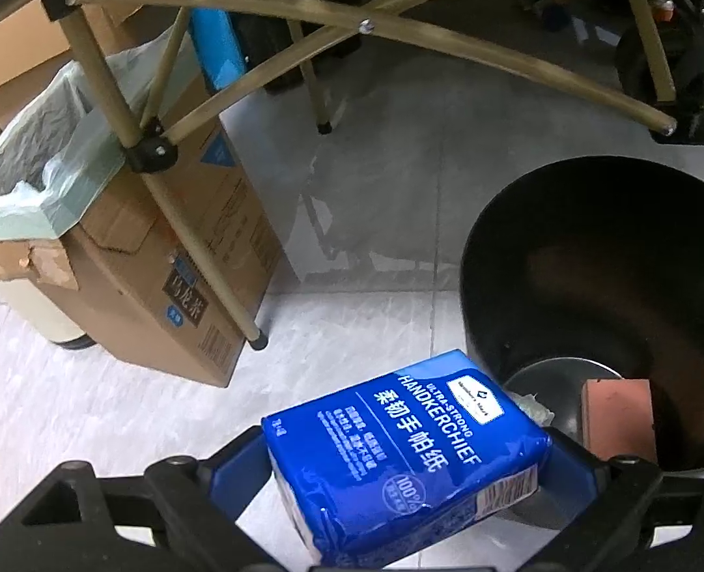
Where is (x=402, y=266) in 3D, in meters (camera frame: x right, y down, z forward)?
(0.065, -0.025, 0.625)

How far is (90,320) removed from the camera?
1.704ft

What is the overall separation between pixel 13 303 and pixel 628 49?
3.417 ft

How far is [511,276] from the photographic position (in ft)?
1.14

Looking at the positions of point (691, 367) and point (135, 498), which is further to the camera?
point (691, 367)

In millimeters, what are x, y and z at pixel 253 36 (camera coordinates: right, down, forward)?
(-205, -495, 867)

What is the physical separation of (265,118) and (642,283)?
0.76m

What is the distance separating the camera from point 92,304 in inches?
18.31

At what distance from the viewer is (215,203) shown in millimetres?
517

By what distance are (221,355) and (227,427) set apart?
0.278 feet

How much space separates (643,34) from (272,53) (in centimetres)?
73.8

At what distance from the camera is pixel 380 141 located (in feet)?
2.57

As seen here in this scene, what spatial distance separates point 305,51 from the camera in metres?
0.27

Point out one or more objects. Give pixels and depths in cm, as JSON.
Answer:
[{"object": "blue handkerchief pack", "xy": [409, 459], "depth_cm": 12.1}]

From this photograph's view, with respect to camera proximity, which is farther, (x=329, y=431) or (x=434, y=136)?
(x=434, y=136)

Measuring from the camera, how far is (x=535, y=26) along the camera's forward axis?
94.1 cm

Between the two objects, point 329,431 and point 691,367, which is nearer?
point 329,431

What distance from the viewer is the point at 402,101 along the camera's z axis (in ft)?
2.76
